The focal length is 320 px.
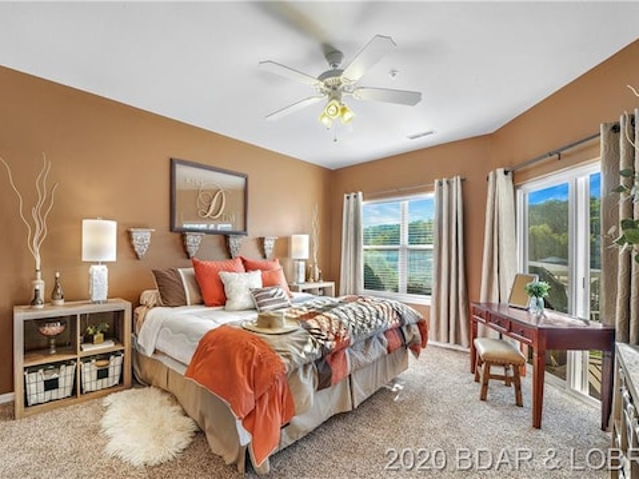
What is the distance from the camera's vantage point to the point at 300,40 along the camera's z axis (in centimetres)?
216

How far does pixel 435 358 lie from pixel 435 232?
1.59 meters

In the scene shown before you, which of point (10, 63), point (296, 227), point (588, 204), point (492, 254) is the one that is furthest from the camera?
point (296, 227)

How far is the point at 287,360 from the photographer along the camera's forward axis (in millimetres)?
1794

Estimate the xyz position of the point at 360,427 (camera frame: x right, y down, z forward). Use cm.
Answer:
(29, 135, 228)

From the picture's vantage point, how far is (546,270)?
11.0 feet

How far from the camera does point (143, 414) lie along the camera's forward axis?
89.1 inches

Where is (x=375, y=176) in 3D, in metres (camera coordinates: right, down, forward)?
(0.87, -0.99, 5.07)

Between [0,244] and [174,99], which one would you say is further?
[174,99]

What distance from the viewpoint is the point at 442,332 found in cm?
420

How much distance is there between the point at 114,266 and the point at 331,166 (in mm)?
3644

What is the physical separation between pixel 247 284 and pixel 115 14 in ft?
7.33

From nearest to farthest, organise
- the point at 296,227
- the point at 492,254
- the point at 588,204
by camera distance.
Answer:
the point at 588,204 < the point at 492,254 < the point at 296,227

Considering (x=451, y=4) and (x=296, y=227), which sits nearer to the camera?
(x=451, y=4)

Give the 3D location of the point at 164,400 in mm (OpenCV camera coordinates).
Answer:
(-1243, 1292, 2451)

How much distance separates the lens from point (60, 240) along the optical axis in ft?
8.67

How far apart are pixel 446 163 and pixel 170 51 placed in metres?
3.50

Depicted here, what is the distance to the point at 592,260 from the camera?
283 centimetres

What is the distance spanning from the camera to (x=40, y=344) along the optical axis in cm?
250

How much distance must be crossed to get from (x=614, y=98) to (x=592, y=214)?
2.99 feet

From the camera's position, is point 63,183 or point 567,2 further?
point 63,183

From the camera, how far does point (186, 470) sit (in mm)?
1752

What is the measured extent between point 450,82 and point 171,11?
219 cm
